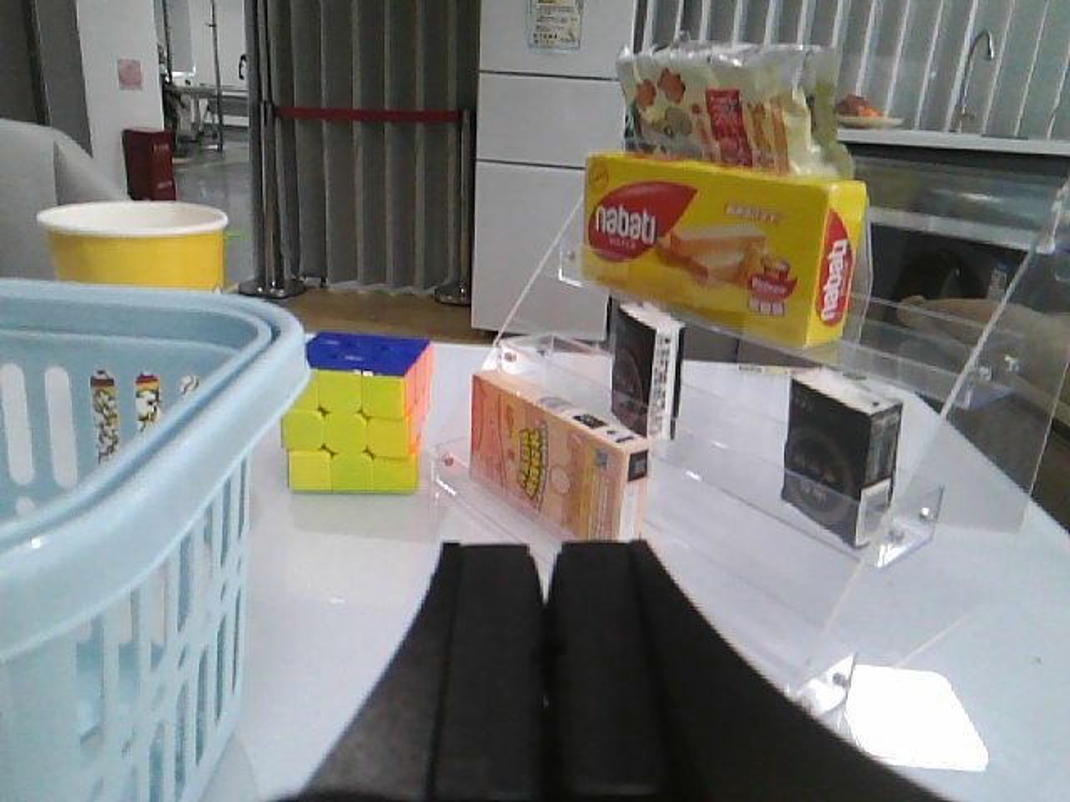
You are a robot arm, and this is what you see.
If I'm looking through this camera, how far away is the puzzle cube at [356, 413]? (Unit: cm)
56 centimeters

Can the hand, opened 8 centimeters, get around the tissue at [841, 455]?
Yes

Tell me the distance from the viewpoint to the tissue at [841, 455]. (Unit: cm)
40 centimeters

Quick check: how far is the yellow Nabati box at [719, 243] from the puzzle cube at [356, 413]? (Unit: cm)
26 centimeters

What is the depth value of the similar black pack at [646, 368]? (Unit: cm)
50 centimeters

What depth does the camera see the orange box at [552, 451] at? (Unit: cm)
52 centimeters

